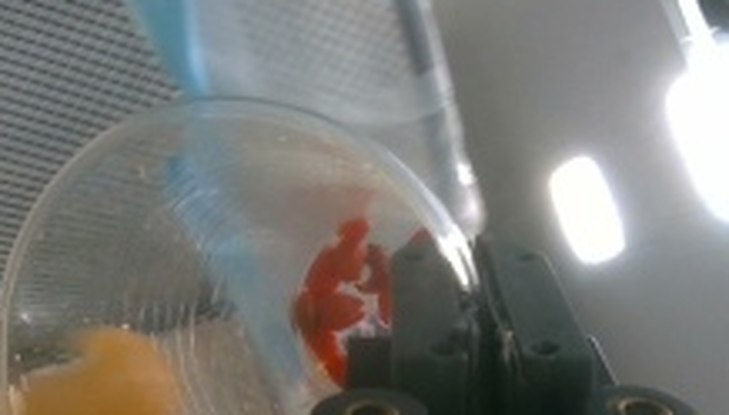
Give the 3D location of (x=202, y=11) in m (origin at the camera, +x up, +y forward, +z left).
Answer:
(0.047, 0.181, 0.039)

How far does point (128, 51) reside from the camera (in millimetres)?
208

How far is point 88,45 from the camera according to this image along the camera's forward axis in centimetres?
20.8

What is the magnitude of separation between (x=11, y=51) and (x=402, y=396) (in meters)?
0.178

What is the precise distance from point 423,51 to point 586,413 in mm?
151

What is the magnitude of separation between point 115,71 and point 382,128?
77 mm

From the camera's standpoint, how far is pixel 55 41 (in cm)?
20.7

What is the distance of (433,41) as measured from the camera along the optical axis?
20.7 centimetres

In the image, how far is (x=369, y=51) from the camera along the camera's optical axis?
0.658 feet

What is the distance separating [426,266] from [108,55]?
5.57 inches

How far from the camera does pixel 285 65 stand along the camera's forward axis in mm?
195

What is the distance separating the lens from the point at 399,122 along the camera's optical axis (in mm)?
208

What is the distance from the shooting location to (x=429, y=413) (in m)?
0.078

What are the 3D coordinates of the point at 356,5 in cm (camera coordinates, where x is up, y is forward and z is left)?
(5.4, 19.6, 0.2)
